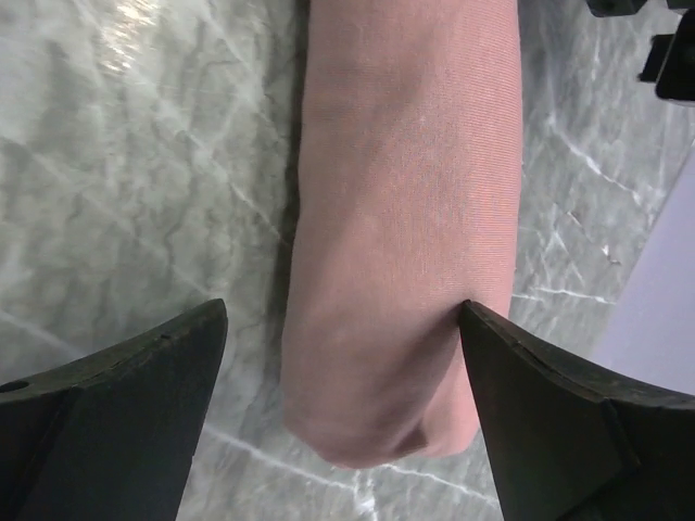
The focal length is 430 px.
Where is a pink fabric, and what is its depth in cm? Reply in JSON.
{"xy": [411, 157], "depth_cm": 13.3}
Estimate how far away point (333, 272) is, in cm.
13.9
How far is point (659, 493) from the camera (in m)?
0.055
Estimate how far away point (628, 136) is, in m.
0.340
